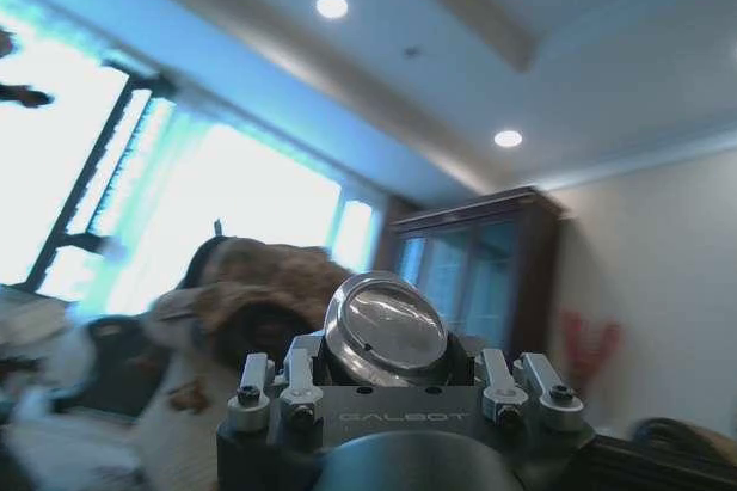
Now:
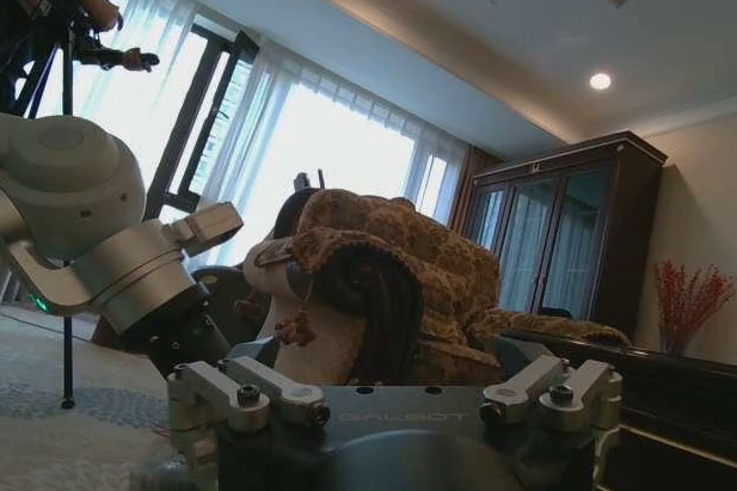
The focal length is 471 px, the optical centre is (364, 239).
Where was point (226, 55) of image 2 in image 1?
[146, 92]
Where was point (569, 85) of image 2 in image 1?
[481, 140]
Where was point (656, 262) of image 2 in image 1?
[559, 309]
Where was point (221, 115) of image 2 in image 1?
[136, 149]
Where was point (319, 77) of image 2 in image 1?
[241, 120]
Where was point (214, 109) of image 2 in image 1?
[130, 143]
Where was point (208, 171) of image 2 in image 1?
[116, 209]
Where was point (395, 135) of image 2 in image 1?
[319, 180]
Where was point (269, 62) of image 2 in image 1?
[189, 103]
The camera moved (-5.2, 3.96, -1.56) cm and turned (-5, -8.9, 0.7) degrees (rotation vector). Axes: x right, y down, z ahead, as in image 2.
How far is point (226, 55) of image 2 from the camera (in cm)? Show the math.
In image 1: (146, 92)
Lens distortion: small
Without the rotation = (146, 92) rotated by (5, 8.9, -0.7) degrees = (223, 58)
Shift in x = 223 - 226 = -3 px, too small to triangulate
Estimated depth ~ 380.7 cm
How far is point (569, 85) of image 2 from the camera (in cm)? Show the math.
In image 1: (481, 140)
Lens distortion: small
Without the rotation = (481, 140) rotated by (5, 8.9, -0.7) degrees = (565, 87)
Shift in x = 565 - 569 = -4 px, too small to triangulate
Estimated depth ~ 355.7 cm
